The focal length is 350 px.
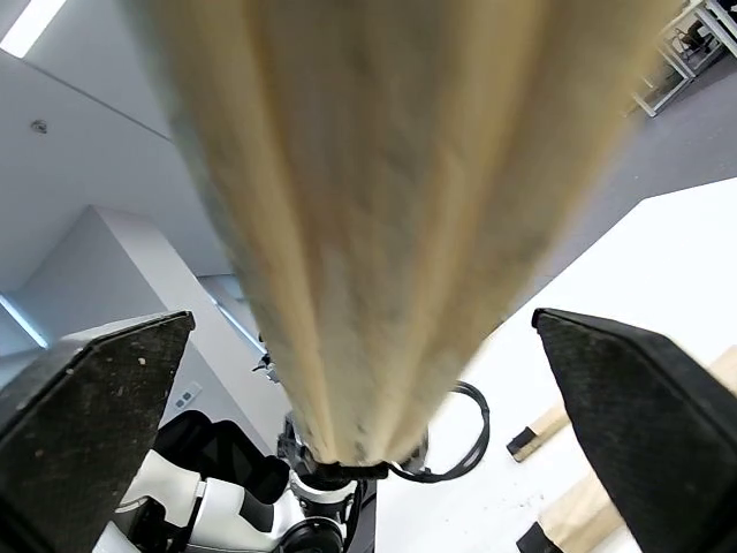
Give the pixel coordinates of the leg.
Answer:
(380,207)

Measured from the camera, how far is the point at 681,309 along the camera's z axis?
385 mm

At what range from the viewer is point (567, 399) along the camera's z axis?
0.268 ft

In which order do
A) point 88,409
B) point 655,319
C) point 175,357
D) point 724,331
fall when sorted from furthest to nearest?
1. point 655,319
2. point 724,331
3. point 175,357
4. point 88,409

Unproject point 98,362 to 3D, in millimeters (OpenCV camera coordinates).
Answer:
(-49, 12, 65)

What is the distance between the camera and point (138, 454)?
7.1cm

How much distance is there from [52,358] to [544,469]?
416mm

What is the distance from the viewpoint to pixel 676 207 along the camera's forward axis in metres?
0.548

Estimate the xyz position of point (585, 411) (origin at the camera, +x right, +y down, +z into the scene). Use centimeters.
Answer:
(4.7, 2.4, 7.4)

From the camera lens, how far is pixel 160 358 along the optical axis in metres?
0.081

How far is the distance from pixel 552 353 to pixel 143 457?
3.72 inches

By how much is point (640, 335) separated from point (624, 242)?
2.188 ft

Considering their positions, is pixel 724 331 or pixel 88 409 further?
pixel 724 331

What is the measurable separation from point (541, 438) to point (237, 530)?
0.326 meters

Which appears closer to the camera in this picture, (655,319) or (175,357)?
(175,357)

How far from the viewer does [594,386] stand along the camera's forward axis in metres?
0.073

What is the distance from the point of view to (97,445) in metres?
0.061

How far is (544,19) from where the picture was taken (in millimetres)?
59
